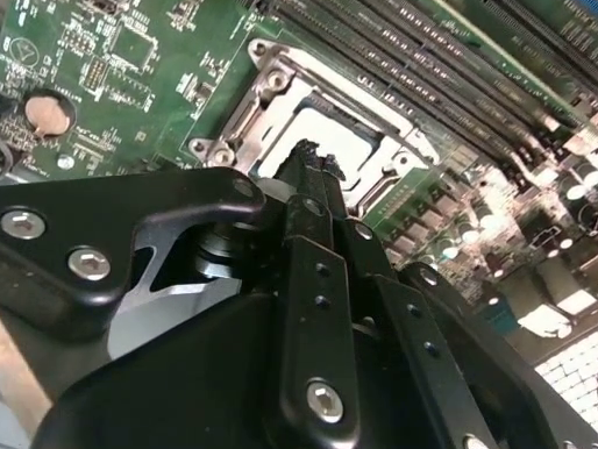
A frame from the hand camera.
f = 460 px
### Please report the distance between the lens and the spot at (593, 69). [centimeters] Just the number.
18.2

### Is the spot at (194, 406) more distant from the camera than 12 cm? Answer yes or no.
no

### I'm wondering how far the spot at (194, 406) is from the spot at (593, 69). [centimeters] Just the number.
19.6

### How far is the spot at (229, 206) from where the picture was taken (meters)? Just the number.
0.102

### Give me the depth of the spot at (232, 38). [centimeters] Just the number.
18.6

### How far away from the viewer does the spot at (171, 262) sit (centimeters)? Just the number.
10.5

